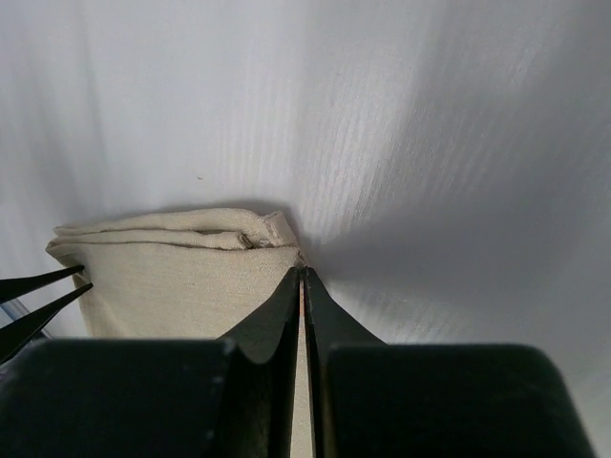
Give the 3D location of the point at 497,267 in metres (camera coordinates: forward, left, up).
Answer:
(0.107, -0.055, -0.011)

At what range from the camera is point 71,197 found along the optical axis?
268 mm

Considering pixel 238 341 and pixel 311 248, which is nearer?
pixel 238 341

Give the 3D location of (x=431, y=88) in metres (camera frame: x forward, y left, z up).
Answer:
(0.098, -0.033, 0.037)

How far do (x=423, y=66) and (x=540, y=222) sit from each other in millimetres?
51

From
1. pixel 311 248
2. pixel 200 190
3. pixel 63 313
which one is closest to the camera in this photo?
pixel 311 248

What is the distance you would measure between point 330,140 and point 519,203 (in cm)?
5.9

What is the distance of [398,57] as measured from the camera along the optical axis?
0.100 m

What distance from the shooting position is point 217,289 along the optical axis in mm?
192

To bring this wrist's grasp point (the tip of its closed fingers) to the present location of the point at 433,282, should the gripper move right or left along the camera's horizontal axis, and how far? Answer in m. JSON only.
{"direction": "right", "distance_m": 0.044}

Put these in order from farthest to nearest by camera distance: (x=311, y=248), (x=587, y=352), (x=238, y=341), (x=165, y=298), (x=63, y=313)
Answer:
(x=63, y=313), (x=165, y=298), (x=311, y=248), (x=587, y=352), (x=238, y=341)

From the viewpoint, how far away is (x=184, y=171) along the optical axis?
0.176 meters

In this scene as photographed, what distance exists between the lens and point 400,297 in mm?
131

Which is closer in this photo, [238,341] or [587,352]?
[238,341]

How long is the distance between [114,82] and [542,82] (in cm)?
18.1

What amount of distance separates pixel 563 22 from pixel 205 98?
0.389 ft

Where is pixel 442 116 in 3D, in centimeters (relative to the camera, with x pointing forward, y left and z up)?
(9.9, -3.6, 3.0)

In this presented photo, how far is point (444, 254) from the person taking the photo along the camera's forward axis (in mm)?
115

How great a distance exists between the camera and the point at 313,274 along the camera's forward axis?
13.1cm

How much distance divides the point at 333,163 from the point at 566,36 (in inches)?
2.70

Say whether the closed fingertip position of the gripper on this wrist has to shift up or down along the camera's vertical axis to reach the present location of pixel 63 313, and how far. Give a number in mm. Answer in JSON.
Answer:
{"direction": "down", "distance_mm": 76}

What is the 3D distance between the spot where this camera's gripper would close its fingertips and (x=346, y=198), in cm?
3.9

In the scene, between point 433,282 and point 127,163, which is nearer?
point 433,282

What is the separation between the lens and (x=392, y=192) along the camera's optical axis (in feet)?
0.384

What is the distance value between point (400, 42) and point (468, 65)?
0.019 meters

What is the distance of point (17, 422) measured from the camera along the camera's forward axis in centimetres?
3.0

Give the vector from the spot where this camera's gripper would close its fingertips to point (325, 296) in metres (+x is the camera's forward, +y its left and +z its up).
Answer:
(-0.041, -0.008, -0.002)
